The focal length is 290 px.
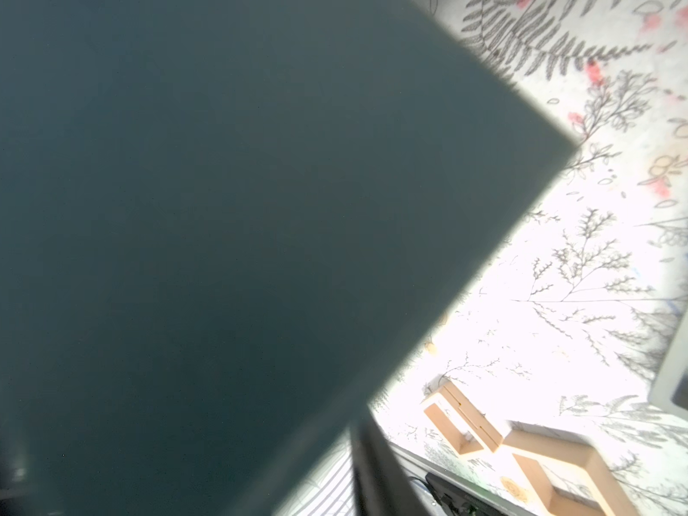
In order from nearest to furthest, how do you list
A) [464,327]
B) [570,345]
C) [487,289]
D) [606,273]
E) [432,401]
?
1. [606,273]
2. [570,345]
3. [487,289]
4. [464,327]
5. [432,401]

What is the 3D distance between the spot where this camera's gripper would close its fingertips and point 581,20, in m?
0.195

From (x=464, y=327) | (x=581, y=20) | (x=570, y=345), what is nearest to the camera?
(x=581, y=20)

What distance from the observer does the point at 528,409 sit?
27.1 cm

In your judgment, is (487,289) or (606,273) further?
(487,289)

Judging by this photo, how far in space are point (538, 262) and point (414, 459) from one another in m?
0.445

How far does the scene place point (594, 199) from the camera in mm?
169

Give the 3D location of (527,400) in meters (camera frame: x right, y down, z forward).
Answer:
(0.156, 0.114, 0.267)

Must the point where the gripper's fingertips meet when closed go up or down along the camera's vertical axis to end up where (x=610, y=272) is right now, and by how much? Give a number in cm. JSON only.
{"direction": "up", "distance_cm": 4.3}

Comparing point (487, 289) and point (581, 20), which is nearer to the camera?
point (581, 20)

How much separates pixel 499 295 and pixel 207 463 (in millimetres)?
231

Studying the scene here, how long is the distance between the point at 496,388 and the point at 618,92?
0.234 metres

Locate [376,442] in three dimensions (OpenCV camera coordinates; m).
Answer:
(0.008, 0.043, 0.074)

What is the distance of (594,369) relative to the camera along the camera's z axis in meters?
0.211

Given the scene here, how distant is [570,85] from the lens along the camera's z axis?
154 mm

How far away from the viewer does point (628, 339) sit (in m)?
0.188

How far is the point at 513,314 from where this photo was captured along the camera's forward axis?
237 mm

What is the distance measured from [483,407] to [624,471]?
0.102 m

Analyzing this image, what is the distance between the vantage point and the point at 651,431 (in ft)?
0.664

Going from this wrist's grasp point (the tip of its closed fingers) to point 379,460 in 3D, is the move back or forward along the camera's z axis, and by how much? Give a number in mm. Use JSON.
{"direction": "back", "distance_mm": 25}

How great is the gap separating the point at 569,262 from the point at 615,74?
9.5cm

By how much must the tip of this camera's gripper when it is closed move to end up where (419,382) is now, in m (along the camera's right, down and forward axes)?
(0.105, 0.101, 0.295)

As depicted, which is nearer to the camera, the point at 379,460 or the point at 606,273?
the point at 379,460

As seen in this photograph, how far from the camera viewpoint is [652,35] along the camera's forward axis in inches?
5.14

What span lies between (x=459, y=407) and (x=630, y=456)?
0.131m

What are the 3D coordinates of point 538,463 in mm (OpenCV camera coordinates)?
(179, 179, 290)

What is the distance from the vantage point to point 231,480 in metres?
0.063
